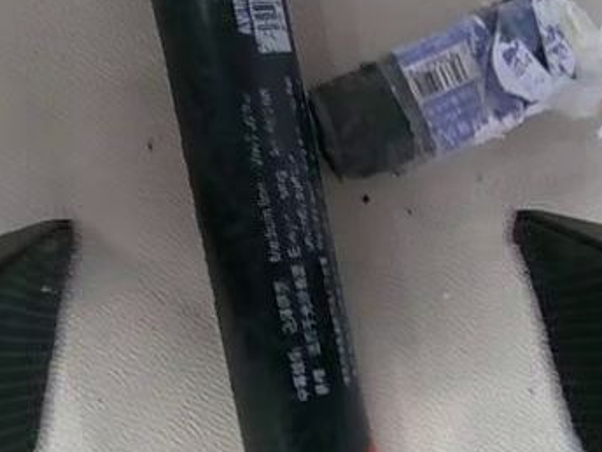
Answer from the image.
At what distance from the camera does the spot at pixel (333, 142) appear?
about 3.9 in
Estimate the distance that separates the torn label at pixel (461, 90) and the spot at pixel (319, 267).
about 1.3 in
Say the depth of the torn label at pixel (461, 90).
about 3.9 in
